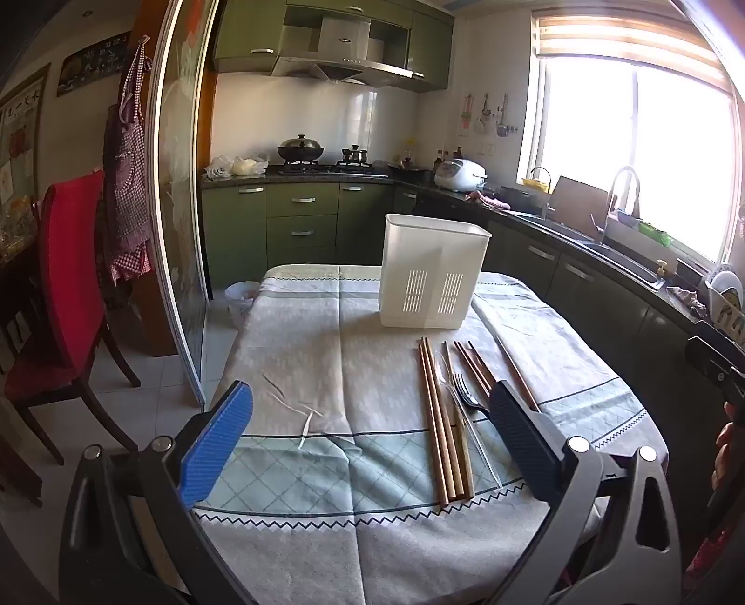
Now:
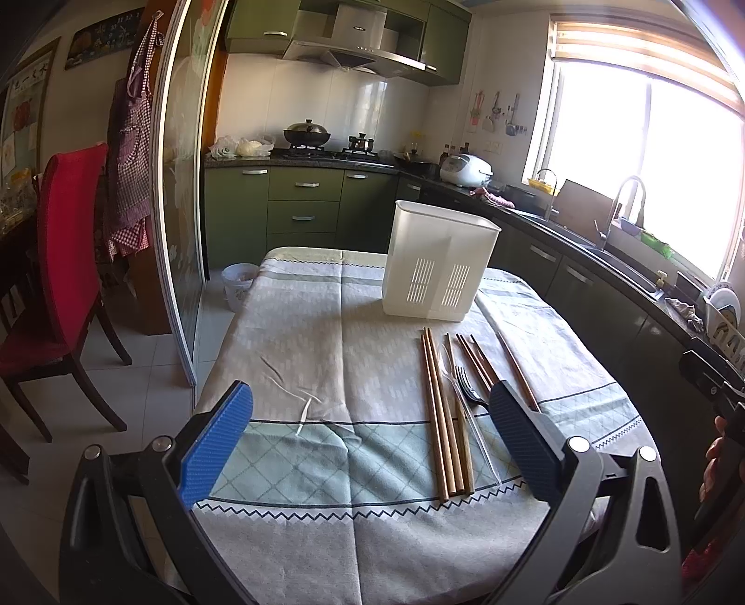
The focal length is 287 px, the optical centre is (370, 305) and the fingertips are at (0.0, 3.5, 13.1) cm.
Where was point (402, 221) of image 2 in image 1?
[392, 235]
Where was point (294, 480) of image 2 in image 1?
[298, 490]
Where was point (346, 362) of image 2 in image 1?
[345, 376]
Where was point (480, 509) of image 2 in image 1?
[481, 512]
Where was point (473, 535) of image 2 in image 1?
[474, 538]
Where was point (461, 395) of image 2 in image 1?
[459, 401]
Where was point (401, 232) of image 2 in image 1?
[392, 246]
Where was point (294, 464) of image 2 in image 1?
[297, 475]
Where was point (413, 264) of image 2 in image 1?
[406, 275]
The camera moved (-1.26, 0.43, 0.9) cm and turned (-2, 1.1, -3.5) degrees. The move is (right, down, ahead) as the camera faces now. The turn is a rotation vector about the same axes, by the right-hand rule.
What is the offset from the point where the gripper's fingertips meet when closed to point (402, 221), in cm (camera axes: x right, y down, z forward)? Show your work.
In image 1: (392, 235)
Lens distortion: small
Without the rotation = (392, 235) rotated by (2, -1.1, 3.5) degrees = (391, 226)
Parallax in x = 391 - 402 = -11 px
Pixels from centre = 391 - 370 = 21 px
Depth = (focal length * move right - pixels from centre * move ahead) / parallax = (287 * (-1.26) - 21 * 0.9) / (-11) = (-361.62 - 18.9) / (-11) = -380.52 / (-11) = 34.6 cm
Right of the camera: about 4.1 cm
Down from the camera: about -10.4 cm
Offset = (right, down, depth) - fingertips = (4.1, -10.4, 34.6) - (0.0, 3.5, 13.1) = (4.1, -13.9, 21.5) cm
If I closed now, would that point be between the fingertips? no
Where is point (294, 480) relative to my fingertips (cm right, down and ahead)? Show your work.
In image 1: (298, 490)
Lens distortion: too large to triangulate
Estimated depth: about 19.6 cm
Right of the camera: about -6.1 cm
Down from the camera: about 14.2 cm
Offset = (right, down, depth) - fingertips = (-6.1, 14.2, 19.6) - (0.0, 3.5, 13.1) = (-6.1, 10.7, 6.5) cm
If I closed now, would that point be between the fingertips? no
